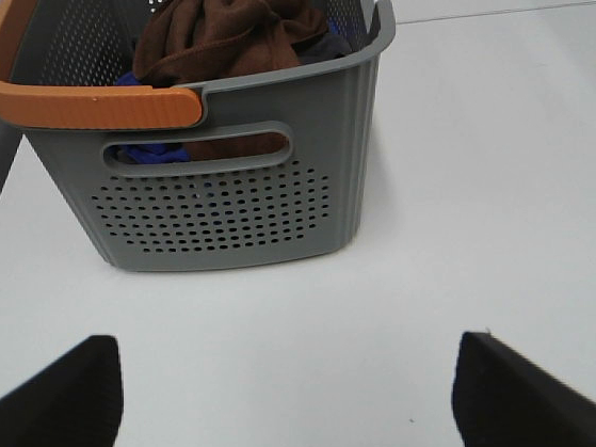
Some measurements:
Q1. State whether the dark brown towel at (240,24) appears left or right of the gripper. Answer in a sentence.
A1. In this image, the dark brown towel at (240,24) sits on the gripper's left.

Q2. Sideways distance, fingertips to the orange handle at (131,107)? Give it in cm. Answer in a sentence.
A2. The side offset from the fingertips to the orange handle at (131,107) works out to 8.6 cm to the left.

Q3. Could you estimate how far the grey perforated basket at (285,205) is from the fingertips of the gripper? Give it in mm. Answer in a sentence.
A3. Measured from the fingertips, the grey perforated basket at (285,205) is 277 mm away.

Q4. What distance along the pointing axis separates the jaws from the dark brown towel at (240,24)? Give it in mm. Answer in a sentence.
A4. The forward offset of the dark brown towel at (240,24) from the gripper's fingertips along the gripper's pointing direction is 351 mm.

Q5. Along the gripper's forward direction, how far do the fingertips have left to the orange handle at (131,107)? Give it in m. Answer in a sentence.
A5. The orange handle at (131,107) lies ahead of the gripper tips, along the gripper axis, by 0.207 m.

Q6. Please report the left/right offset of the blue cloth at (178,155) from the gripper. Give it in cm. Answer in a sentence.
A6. Measured left/right from the fingertips, the blue cloth at (178,155) sits 7.5 cm to the left.

